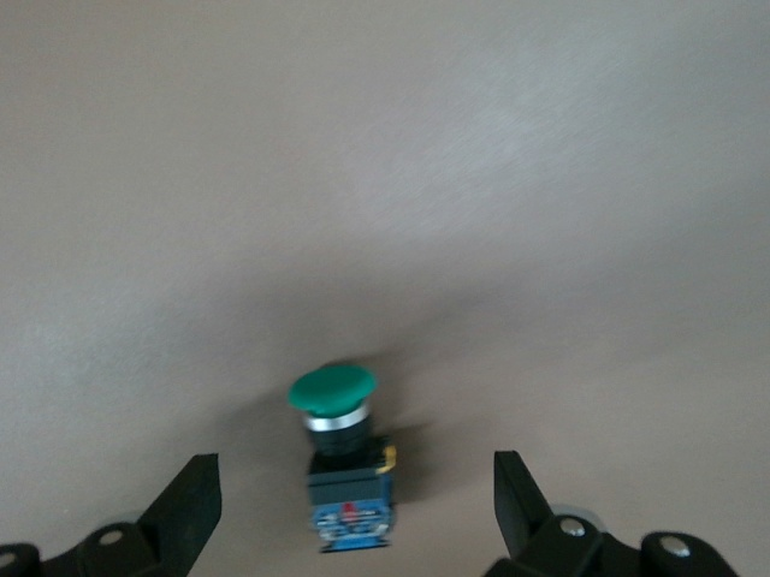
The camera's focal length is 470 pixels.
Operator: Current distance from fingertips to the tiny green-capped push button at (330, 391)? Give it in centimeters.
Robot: 5.0
